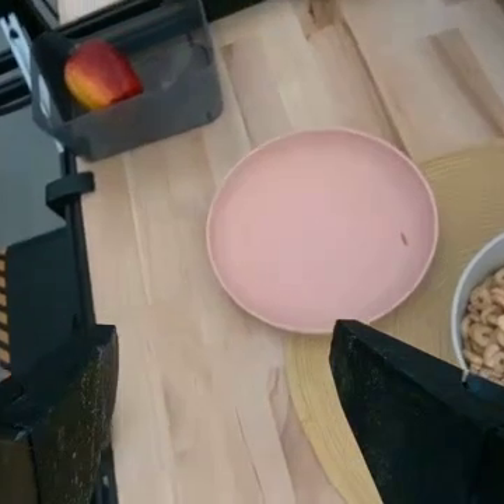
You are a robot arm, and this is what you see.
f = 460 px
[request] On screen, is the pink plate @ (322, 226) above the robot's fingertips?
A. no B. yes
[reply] B.
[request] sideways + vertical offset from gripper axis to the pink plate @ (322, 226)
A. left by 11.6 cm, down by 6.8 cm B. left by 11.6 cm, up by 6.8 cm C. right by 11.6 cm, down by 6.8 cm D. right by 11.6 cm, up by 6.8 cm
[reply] C.
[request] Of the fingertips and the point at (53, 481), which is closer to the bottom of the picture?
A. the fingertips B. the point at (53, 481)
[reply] B.
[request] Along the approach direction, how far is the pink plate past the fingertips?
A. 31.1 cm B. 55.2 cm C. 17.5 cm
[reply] A.
